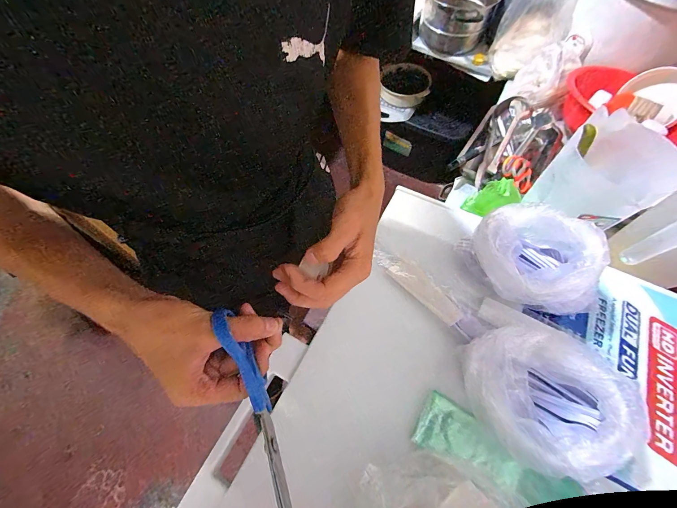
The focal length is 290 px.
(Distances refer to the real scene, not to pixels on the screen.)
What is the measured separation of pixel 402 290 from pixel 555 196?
14.11 inches

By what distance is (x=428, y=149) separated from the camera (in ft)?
4.500

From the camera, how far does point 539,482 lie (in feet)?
1.163

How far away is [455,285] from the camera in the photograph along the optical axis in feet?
1.490

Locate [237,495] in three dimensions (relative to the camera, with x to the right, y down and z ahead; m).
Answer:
(-0.126, 0.301, 0.363)

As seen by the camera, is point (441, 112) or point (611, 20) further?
point (441, 112)

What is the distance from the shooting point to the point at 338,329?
1.488 feet

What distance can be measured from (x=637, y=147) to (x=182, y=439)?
1.522 m

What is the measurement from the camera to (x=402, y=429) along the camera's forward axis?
1.247 ft

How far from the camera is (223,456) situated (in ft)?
1.273

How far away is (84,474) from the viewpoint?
109.4 cm

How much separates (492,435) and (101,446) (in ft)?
4.579

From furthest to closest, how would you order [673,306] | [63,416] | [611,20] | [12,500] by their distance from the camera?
[63,416] → [12,500] → [611,20] → [673,306]

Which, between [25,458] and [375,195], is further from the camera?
[25,458]

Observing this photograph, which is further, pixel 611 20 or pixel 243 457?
pixel 611 20

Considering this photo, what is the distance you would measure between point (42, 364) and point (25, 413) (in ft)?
0.630

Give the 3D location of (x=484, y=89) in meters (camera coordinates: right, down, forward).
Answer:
(0.532, -0.597, 1.061)

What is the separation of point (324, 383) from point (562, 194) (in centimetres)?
53.7

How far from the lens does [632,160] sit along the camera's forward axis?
0.516m

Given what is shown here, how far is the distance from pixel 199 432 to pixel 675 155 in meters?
1.470

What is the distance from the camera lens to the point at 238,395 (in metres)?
0.259

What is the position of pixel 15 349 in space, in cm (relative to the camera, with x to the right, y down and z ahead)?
(-140.4, 41.5, 126.7)

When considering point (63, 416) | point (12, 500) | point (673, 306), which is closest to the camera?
point (673, 306)
